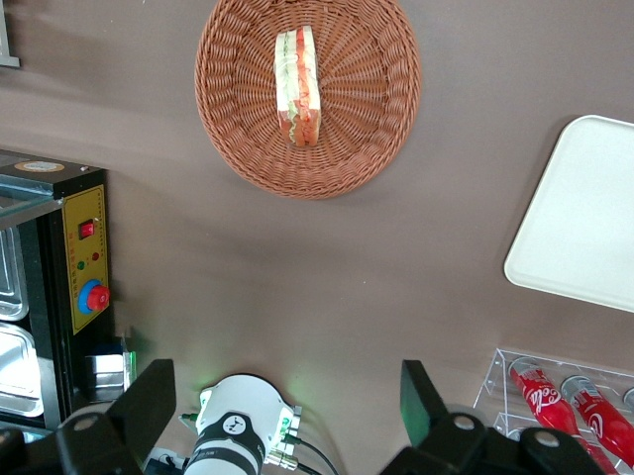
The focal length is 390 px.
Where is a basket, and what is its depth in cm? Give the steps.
Position in the image: (369, 61)
Opposite edges: (197, 99), (419, 99)
Size in pixels = 419 - 197 = 222 px
Physical size ≈ 29.3 cm
Distance = focal length · physical size / size in pixels = 390 · 29.3 / 222 = 51.5 cm
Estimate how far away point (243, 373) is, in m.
0.742
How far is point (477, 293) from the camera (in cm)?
63.5
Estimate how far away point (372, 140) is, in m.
0.544
